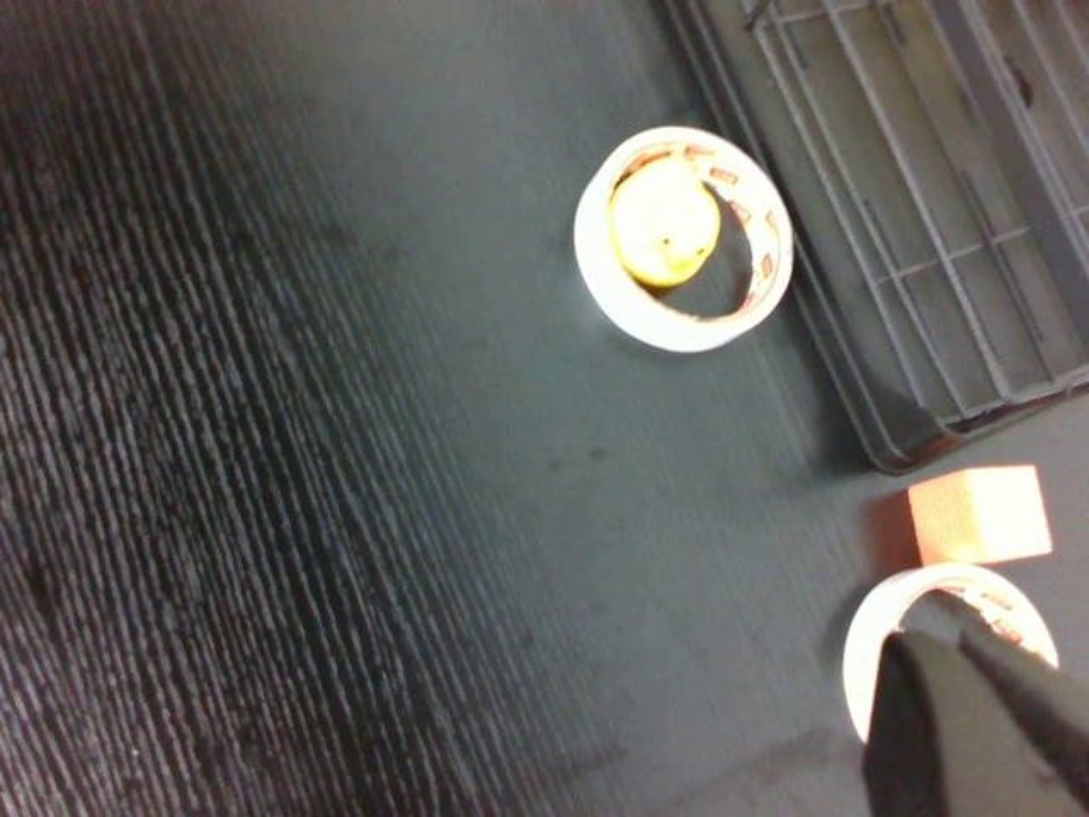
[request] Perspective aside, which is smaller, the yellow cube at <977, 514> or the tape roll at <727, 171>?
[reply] yellow cube
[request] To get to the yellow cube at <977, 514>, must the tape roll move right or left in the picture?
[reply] right
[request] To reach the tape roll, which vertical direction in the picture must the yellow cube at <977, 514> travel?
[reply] up
